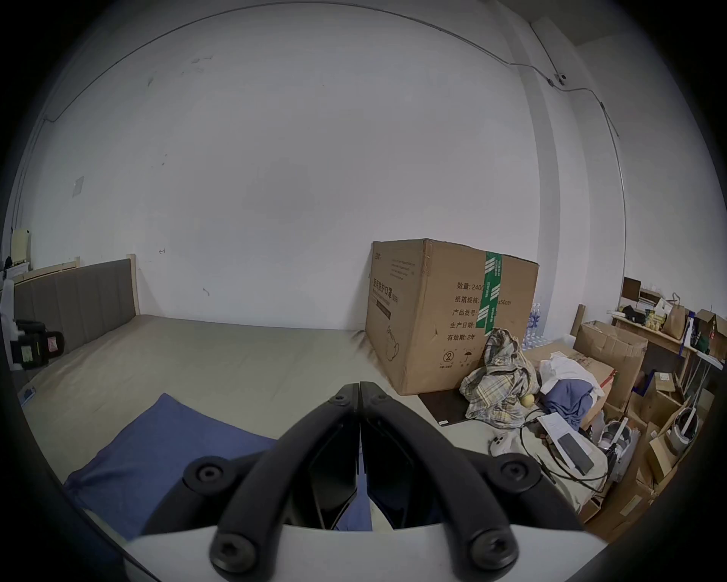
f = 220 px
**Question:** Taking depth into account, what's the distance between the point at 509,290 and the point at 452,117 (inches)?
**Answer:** About 48.5 in, straight-line.

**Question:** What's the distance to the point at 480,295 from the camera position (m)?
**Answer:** Its depth is about 0.622 m.

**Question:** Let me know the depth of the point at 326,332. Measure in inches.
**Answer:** It's roughly 44.1 in from the lens.

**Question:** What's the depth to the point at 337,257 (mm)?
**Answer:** 1117 mm or so.

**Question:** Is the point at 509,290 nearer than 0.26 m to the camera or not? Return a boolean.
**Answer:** False

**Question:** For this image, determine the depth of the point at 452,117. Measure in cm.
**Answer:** It's roughly 104.9 cm from the lens.

